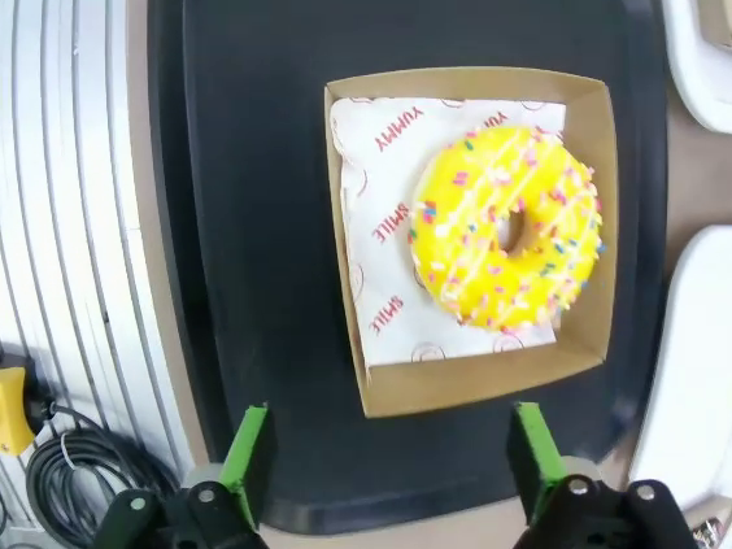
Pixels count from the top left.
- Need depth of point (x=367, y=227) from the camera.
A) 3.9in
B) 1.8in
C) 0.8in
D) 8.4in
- D)
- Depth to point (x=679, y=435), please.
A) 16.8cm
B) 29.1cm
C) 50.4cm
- B)
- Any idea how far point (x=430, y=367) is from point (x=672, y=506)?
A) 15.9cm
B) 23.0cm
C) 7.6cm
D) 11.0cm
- A)
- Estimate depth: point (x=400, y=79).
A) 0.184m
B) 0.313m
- A)
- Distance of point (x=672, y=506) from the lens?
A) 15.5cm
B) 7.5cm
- B)
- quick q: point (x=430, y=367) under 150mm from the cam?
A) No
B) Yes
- A)
